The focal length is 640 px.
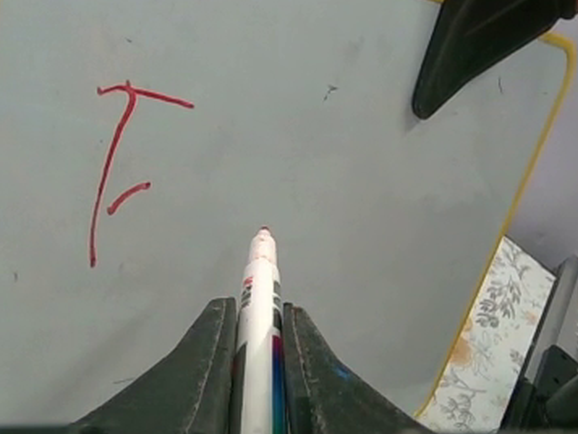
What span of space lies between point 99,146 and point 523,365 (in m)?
0.50

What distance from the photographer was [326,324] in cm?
32.6

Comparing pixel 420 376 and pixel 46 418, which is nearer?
pixel 46 418

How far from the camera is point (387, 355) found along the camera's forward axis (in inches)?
15.38

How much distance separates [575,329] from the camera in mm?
666

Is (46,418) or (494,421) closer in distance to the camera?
(46,418)

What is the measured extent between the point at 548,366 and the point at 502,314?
63 mm

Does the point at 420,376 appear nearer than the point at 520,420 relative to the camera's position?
Yes

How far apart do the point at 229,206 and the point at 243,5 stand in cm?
7.3

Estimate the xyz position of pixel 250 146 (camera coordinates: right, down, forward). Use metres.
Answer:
(-0.014, -0.026, 0.235)

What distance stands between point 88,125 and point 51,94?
0.01m

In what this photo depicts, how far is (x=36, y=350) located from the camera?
0.680 feet

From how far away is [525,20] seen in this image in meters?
0.30

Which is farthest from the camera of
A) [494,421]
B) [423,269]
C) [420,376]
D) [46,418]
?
[494,421]

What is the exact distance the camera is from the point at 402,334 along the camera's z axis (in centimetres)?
39.2

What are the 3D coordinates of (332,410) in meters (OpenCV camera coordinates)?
(0.006, 0.025, 0.082)

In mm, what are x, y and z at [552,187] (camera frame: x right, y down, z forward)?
(309, -35, 754)

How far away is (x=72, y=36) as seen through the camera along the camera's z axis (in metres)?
0.17

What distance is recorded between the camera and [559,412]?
51.4 cm

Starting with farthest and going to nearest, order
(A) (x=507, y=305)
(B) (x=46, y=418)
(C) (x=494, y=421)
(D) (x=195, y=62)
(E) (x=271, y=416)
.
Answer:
(A) (x=507, y=305) → (C) (x=494, y=421) → (B) (x=46, y=418) → (D) (x=195, y=62) → (E) (x=271, y=416)

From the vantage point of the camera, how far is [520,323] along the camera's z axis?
62.6 centimetres

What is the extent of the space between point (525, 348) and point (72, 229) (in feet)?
1.68

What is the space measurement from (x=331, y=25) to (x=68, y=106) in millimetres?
105
